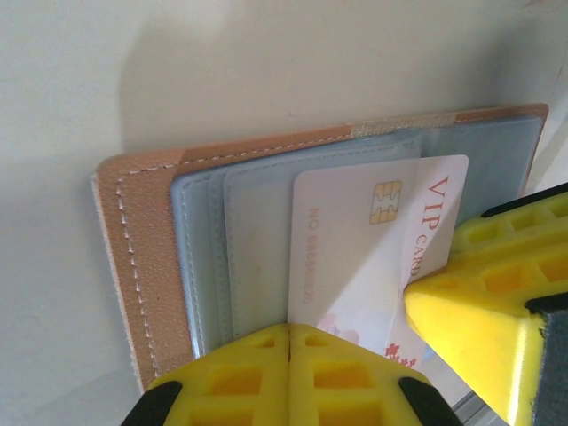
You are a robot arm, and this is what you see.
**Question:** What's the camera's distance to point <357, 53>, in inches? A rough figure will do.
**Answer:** I'd say 3 in.

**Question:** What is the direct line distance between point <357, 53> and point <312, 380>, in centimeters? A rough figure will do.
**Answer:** Looks like 7 cm.

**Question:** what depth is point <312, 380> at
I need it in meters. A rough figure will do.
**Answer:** Roughly 0.06 m.

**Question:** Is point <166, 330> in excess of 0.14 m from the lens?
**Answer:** no

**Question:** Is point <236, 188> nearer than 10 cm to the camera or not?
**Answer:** yes

